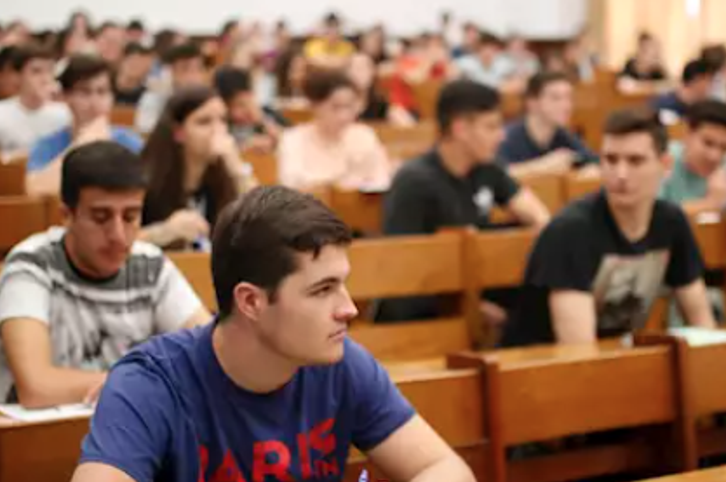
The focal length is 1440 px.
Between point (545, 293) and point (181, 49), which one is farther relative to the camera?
point (181, 49)

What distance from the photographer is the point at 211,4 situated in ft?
56.4

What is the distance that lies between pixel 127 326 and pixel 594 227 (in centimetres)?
132

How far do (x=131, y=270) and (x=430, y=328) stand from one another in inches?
56.0

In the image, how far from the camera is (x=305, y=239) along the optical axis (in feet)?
6.69

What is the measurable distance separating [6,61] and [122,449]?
544cm

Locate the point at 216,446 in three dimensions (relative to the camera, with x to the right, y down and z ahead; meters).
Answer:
(-0.21, 0.29, 2.05)

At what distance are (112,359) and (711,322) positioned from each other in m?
1.75

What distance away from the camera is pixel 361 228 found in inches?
228

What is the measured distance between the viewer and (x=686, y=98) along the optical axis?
9.61 metres

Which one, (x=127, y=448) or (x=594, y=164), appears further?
(x=594, y=164)

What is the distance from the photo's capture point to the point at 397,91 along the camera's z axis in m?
12.0

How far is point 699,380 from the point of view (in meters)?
3.18

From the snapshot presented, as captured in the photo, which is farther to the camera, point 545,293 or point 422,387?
point 545,293

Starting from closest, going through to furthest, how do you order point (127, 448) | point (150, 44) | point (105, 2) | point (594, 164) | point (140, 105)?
point (127, 448) → point (594, 164) → point (140, 105) → point (150, 44) → point (105, 2)

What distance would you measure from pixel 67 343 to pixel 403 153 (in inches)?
204

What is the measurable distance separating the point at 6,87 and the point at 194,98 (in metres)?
3.44

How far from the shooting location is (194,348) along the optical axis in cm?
209

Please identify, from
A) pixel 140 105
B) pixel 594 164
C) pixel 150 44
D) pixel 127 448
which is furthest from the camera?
pixel 150 44

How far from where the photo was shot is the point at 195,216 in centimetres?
412

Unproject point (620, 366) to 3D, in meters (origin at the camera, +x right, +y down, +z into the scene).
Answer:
(0.56, 0.27, 3.09)

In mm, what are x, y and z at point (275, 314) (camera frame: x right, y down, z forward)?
(-121, 102, 2024)

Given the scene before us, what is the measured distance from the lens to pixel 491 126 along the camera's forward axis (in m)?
4.94
